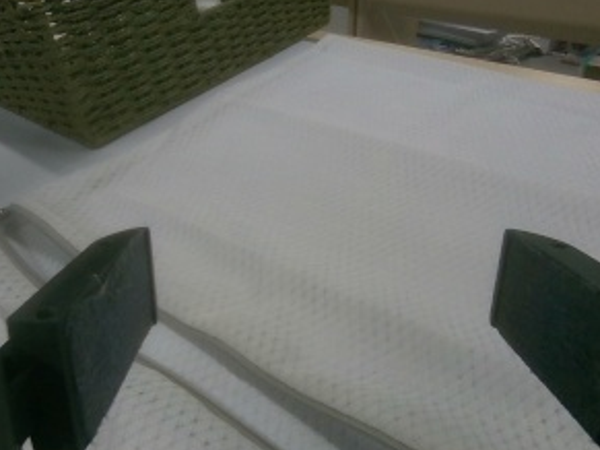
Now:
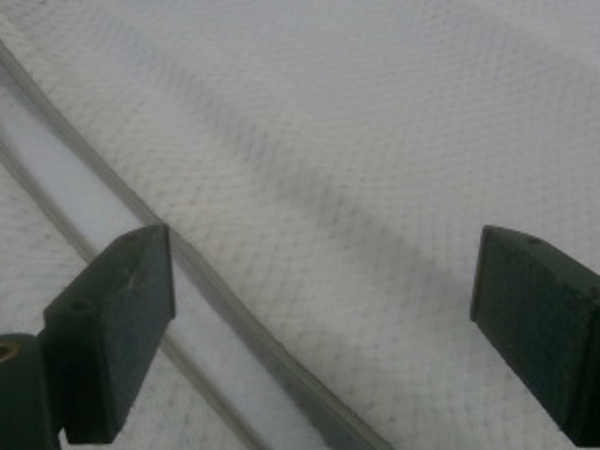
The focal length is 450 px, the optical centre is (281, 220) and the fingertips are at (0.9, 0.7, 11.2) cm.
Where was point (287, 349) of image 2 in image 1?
[300, 392]
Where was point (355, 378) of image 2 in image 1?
[365, 404]
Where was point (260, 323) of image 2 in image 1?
[276, 378]
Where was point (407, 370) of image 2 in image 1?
[415, 397]
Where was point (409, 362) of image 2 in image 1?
[416, 392]
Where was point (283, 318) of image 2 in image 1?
[291, 370]
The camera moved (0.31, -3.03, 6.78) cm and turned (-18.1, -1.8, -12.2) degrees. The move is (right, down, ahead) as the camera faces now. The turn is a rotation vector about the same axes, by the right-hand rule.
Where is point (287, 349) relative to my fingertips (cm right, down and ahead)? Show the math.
Match in image 1: (300, 392)
Lens distortion: small
Corrected for the turn = (300, 392) rotated by (18.1, 1.8, 12.2) degrees = (293, 245)
Disparity in y = 245 - 349 = -104 px
Pixels from centre = 245 - 220 = 25 px
Depth = (focal length * move down - pixels from centre * move ahead) / disparity = (450 * (-3.03) - 25 * 6.78) / (-104) = (-1363.5 - 169.5) / (-104) = -1533 / (-104) = 14.7 cm
Right of the camera = (x - centre x) * depth / focal length = (287 - 281) * 14.7 / 450 = 0.2 cm
Down from the camera = (y - centre y) * depth / focal length = (349 - 220) * 14.7 / 450 = 4.2 cm
From the fingertips = (right, down, depth) - fingertips = (0.2, 4.2, 14.7) - (0.9, 0.7, 11.2) = (-0.7, 3.5, 3.5) cm
Would closing now pinch that exact spot? no
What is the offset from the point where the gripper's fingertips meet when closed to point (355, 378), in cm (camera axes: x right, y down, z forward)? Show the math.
Match in image 1: (365, 404)
Lens distortion: small
Corrected for the turn = (365, 404) rotated by (18.1, 1.8, 12.2) degrees = (349, 268)
Disparity in y = 268 - 378 = -110 px
Pixels from centre = 268 - 220 = 48 px
Depth = (focal length * move down - pixels from centre * move ahead) / disparity = (450 * (-3.03) - 48 * 6.78) / (-110) = (-1363.5 - 325.44) / (-110) = -1688.94 / (-110) = 15.4 cm
Right of the camera = (x - centre x) * depth / focal length = (355 - 281) * 15.4 / 450 = 2.5 cm
Down from the camera = (y - centre y) * depth / focal length = (378 - 220) * 15.4 / 450 = 5.4 cm
From the fingertips = (right, down, depth) - fingertips = (2.5, 5.4, 15.4) - (0.9, 0.7, 11.2) = (1.6, 4.7, 4.2) cm
Would closing now pinch that exact spot? no
